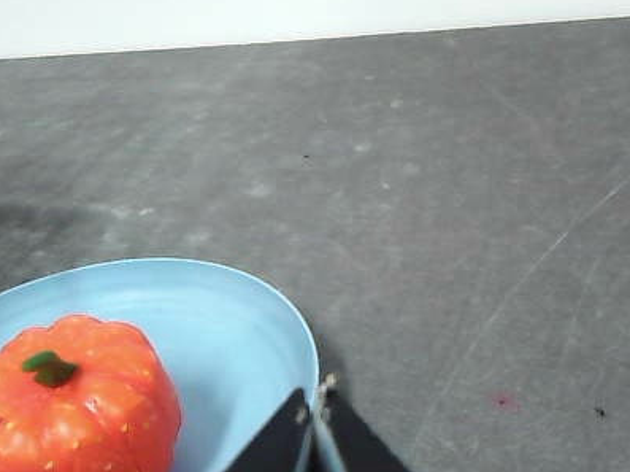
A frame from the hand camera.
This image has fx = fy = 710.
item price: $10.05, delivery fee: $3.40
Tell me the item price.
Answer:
$10.05
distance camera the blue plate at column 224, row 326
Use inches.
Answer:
13.5 in
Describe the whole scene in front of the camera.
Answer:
An orange-red toy-like pumpkin with a green stem sits on a light blue plate at the lower left. The plate rests on a worn dark grey surface with scratches and small marks, and a white strip runs along the top. The dark tips of a gripper are visible at the bottom edge.
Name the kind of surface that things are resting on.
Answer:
Things are resting on a scuffed, dark grey flat surface.
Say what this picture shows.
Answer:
The picture shows an orange-red pumpkin on a light blue plate, with a gripper's tips at the bottom of the view.
